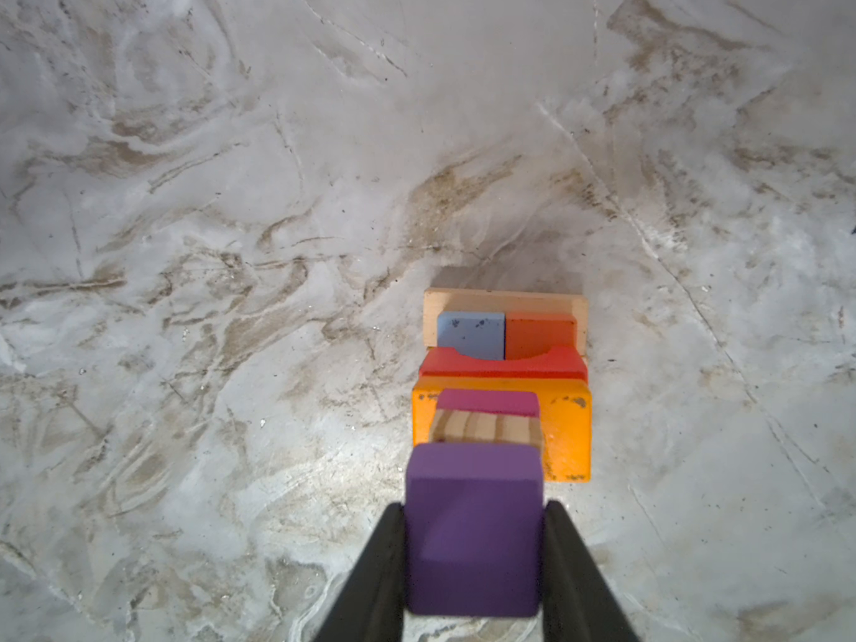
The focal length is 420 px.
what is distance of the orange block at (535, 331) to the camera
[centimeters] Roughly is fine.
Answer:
approx. 17 centimeters
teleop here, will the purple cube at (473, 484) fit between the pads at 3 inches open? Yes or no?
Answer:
yes
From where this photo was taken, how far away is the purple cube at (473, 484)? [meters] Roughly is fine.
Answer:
approx. 0.09 meters
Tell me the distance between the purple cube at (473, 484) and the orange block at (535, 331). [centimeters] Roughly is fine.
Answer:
approx. 9 centimeters
